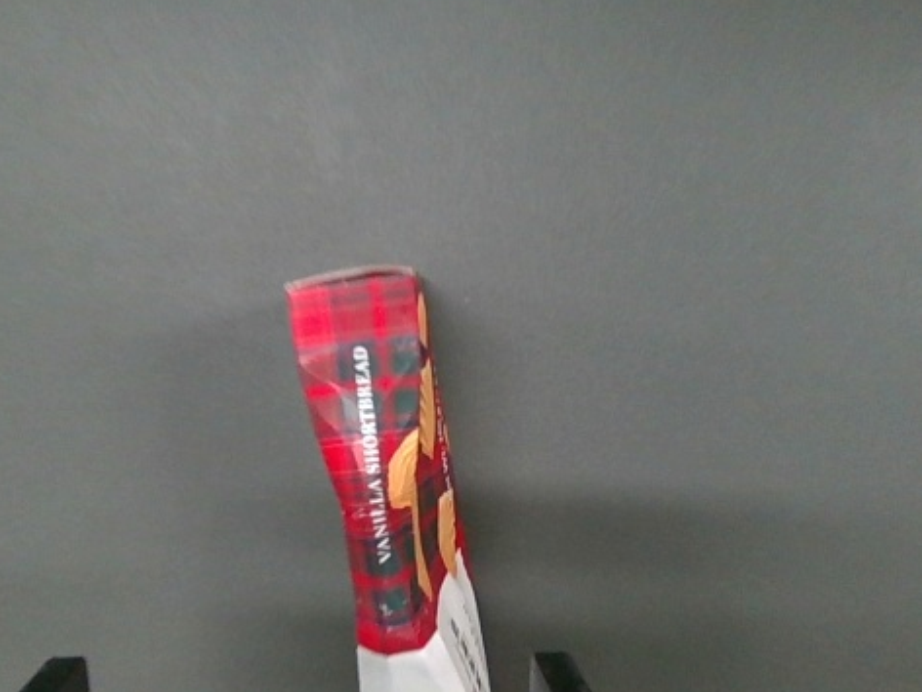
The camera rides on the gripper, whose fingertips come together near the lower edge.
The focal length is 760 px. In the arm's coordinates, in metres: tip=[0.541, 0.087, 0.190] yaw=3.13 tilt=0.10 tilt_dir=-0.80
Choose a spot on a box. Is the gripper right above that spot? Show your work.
Box: at (395, 507)
Where the gripper would land: (343, 544)
Gap right in the picture ≈ 0.018 m
Gap up in the picture ≈ 0.013 m
Picture right, in the arm's axes = (cos(yaw), sin(yaw)) = (cos(3.13), sin(3.13)) = (-1.000, 0.012)
Picture up, in the arm's axes = (-sin(yaw), cos(yaw)) = (-0.012, -1.000)
Move = gap right × picture right + gap up × picture up = 0.018 × (-1.000, 0.012) + 0.013 × (-0.012, -1.000) = (-0.018, -0.013) m
New position = tip + move = (0.541, 0.087) + (-0.018, -0.013) = (0.523, 0.074) m
Length of the move = √((-0.018)² + (-0.013)²) = 0.022 m
Lined up (within 0.02 m)? 0.022 ≥ 0.02, so no
